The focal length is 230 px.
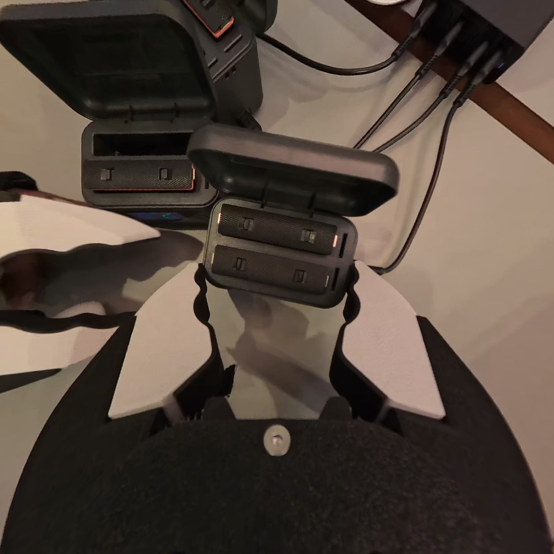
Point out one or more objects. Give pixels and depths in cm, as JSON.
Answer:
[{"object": "grey power hub", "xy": [479, 30], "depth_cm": 14.2}, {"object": "dark charger", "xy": [312, 295], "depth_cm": 11.7}]

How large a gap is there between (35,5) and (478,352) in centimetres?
28.6

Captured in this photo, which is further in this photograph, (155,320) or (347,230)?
(347,230)

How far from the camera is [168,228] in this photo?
170 millimetres

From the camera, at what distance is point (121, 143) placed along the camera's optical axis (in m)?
0.130

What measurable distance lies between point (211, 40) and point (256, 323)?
0.166 meters

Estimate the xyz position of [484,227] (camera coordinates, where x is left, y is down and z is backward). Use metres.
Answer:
(-0.146, -0.035, -0.163)

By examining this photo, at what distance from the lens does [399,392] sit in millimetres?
62

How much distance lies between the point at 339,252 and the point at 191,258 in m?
0.110

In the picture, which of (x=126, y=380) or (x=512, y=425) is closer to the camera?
(x=126, y=380)

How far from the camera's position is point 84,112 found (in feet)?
0.408

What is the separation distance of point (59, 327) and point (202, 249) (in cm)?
9.0

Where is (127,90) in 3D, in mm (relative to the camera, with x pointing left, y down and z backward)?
(75, -94, -117)

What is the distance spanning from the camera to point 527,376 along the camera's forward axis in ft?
0.533

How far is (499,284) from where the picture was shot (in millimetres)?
163

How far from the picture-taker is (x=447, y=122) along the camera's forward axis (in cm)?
14.7

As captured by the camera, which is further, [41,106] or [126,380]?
[41,106]

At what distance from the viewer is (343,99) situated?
167mm
